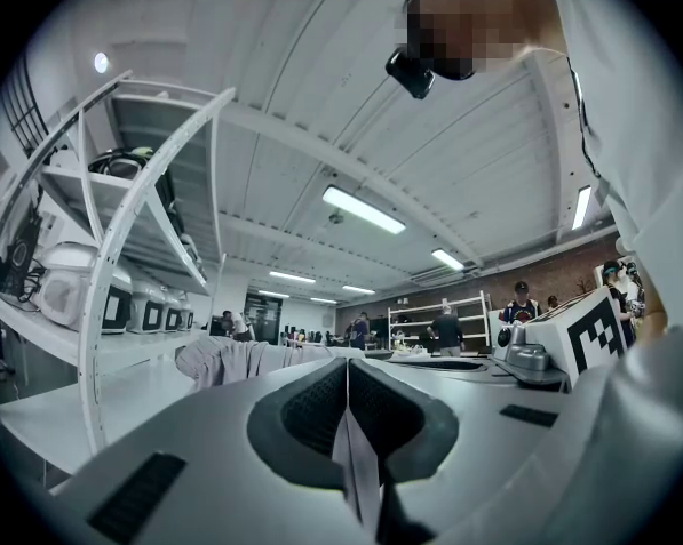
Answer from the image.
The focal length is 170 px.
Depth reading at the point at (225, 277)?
Roughly 15.1 feet from the viewpoint.
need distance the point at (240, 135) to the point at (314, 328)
About 16.8 feet, straight-line.
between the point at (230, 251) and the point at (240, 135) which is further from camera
The point at (230, 251) is the more distant one.
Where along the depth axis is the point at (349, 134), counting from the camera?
Its depth is about 4.7 feet.
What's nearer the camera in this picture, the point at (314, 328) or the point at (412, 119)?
Should be the point at (412, 119).
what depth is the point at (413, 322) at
Maybe 15.9 feet.
